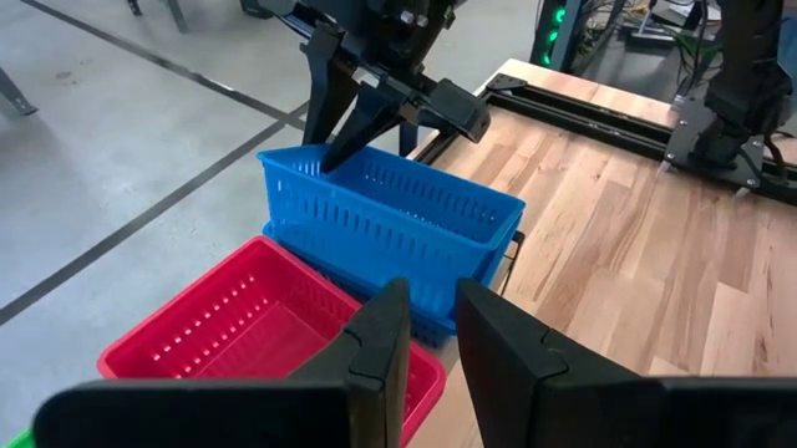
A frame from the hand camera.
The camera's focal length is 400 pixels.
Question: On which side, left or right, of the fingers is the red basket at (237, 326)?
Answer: left

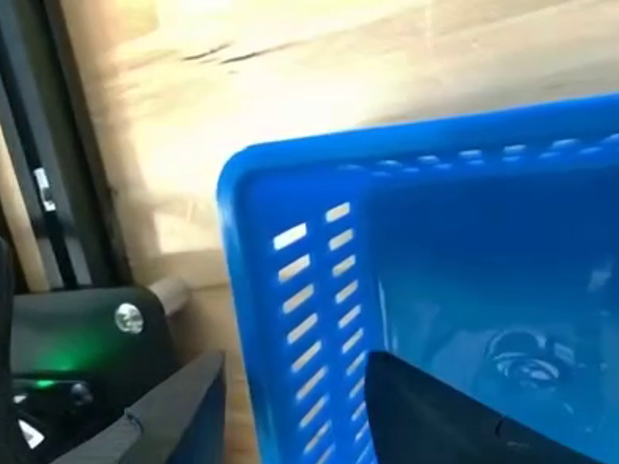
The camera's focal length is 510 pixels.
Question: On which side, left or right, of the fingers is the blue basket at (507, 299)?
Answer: right

